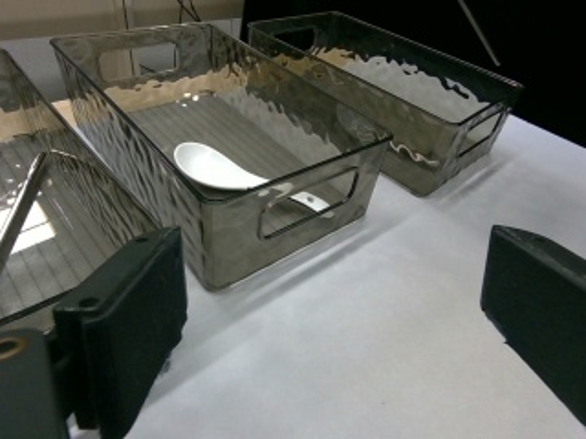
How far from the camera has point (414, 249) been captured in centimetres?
30.8

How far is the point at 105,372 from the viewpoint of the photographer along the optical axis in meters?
0.065

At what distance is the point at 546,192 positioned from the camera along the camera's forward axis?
393 millimetres

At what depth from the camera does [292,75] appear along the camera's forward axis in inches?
13.66

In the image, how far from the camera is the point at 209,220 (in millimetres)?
214

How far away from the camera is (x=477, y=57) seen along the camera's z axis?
765 mm

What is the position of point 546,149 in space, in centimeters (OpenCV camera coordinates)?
(30.3, -8.4, 46.4)

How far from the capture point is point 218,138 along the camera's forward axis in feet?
1.284

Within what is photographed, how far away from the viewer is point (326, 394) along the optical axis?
0.704ft

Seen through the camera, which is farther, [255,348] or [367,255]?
[367,255]

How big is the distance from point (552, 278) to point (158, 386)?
7.67 inches

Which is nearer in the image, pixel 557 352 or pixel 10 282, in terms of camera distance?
pixel 557 352

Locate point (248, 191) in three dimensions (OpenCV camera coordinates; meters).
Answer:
(-0.024, -0.015, 0.214)

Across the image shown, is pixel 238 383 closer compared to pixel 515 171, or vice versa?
pixel 238 383

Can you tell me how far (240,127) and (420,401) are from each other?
0.303m

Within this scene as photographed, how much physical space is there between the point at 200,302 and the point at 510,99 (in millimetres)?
349

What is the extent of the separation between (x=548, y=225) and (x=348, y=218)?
0.191 m

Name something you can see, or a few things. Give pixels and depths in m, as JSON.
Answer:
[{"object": "white worktop", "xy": [392, 319], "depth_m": 0.256}]
